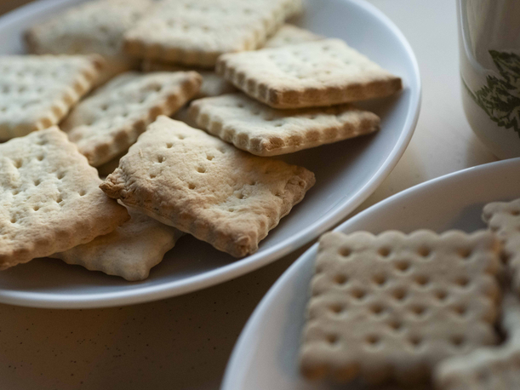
Q1. Work out how far the cracker with dotted holes near (206, 186) is from the camera's viewpoint. I need it in m. Number only.
A1. 0.261

